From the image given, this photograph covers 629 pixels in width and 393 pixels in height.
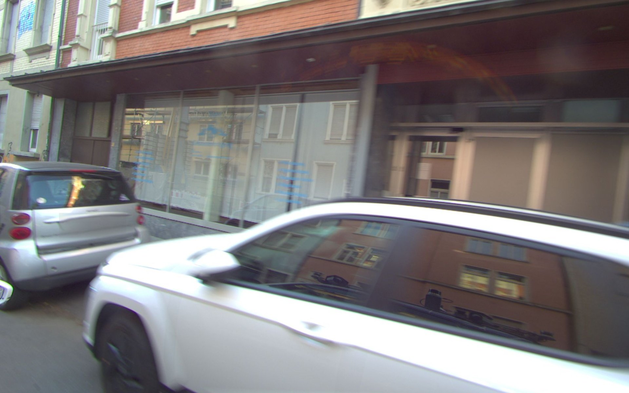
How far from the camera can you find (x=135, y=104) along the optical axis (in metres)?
9.00

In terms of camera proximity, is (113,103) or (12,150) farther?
(12,150)

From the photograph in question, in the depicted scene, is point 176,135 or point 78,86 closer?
point 176,135

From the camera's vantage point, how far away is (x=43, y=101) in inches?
422

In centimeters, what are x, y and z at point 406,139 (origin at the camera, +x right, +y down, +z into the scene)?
(178, -124, 633)

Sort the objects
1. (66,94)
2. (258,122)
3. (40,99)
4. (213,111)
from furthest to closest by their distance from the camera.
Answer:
(40,99), (66,94), (213,111), (258,122)

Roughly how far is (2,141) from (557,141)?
17.3 meters

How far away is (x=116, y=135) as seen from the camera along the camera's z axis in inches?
336

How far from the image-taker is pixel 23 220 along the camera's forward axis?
3.35 meters

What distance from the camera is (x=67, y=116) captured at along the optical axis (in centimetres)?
1015

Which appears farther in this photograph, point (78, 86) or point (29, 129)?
point (29, 129)

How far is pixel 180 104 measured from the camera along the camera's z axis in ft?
24.2

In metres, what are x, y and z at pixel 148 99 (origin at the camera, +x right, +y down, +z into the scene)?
(-4.46, -2.72, 8.59)

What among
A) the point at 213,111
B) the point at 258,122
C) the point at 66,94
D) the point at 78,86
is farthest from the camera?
the point at 66,94

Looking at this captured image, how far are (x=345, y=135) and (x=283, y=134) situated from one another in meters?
1.40

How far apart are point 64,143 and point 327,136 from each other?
30.0ft

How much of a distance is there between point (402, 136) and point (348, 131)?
120cm

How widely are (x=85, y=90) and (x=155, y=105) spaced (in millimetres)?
1751

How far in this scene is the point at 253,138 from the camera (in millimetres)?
6398

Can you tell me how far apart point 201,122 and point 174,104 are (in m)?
1.23

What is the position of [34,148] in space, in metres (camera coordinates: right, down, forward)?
(-10.20, -2.00, 11.74)

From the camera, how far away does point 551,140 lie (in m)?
5.22

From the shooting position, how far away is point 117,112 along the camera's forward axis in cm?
851
